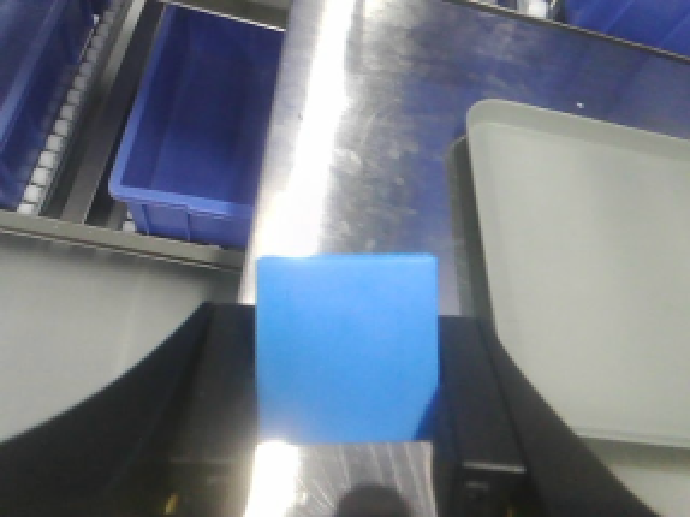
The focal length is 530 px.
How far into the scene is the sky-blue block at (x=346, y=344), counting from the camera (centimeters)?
About 9.8 cm
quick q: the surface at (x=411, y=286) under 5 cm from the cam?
No
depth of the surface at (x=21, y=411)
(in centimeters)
About 92.5 cm
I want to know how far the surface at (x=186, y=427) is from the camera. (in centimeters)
About 8.1 cm
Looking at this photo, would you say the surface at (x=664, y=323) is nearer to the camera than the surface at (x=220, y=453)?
No
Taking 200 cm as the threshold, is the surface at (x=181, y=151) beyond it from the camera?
No
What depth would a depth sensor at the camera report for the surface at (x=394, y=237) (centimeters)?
About 33.2 cm
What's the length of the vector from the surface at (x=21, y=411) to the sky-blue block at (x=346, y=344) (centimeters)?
About 103.1 cm
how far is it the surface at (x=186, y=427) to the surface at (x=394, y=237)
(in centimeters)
About 26.0 cm
